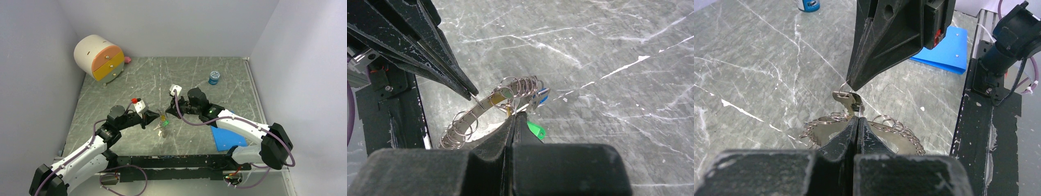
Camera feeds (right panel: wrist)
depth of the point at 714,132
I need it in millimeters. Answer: 302 mm
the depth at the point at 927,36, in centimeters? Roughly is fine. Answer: 16 cm
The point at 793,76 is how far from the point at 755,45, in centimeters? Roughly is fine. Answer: 14 cm
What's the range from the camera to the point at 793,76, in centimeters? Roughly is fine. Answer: 38 cm
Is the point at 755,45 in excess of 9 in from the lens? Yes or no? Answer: yes
